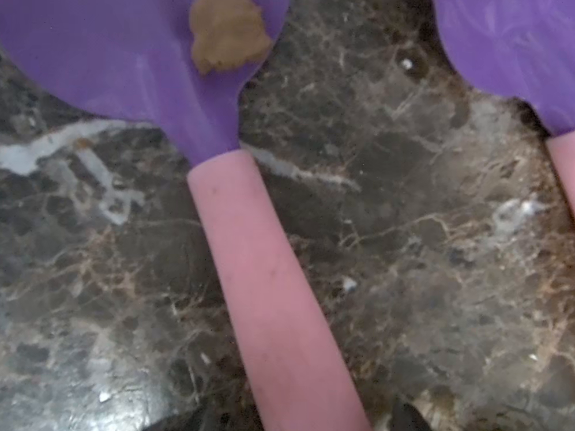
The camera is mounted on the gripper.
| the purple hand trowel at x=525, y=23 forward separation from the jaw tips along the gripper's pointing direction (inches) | 2.2 |
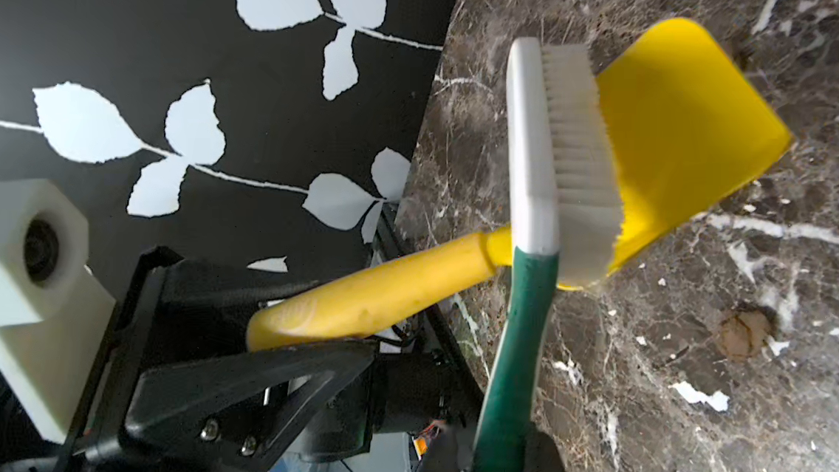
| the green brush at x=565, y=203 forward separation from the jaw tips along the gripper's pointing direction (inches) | 1.8 |
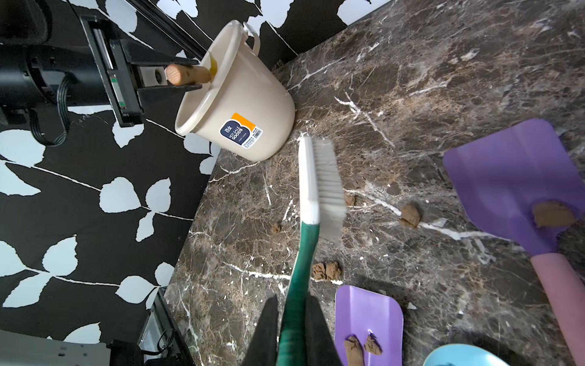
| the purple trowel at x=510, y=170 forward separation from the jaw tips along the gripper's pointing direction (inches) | 4.1 |
